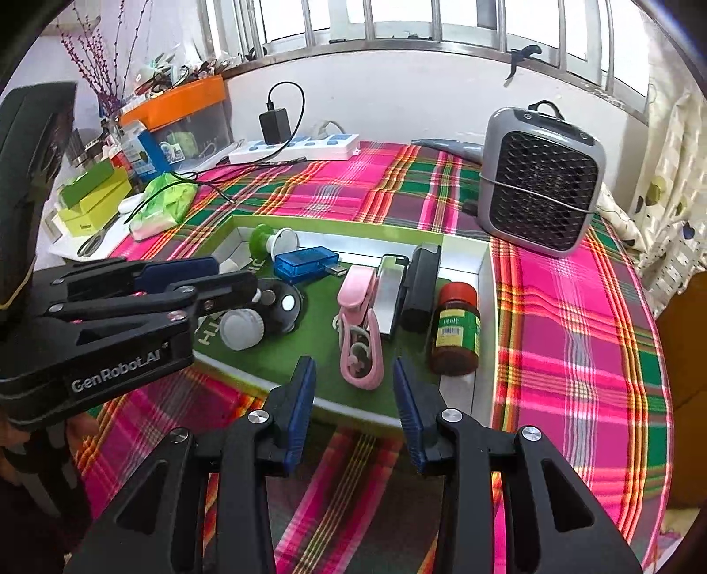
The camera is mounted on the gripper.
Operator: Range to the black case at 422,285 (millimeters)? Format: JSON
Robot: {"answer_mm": 171}
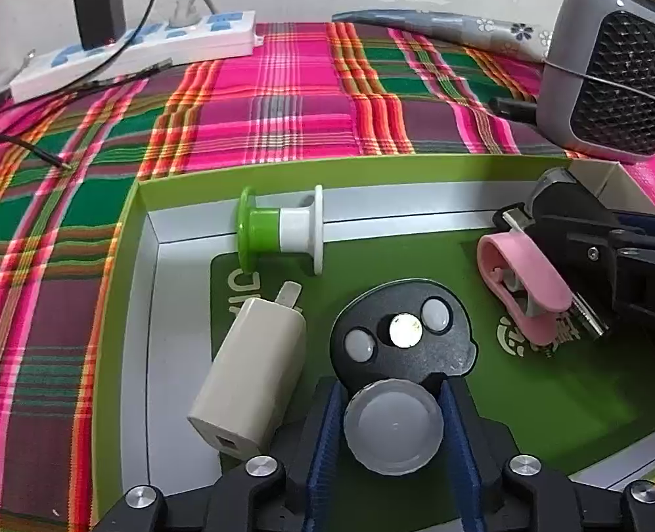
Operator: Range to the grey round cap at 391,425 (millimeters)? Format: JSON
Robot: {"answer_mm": 101}
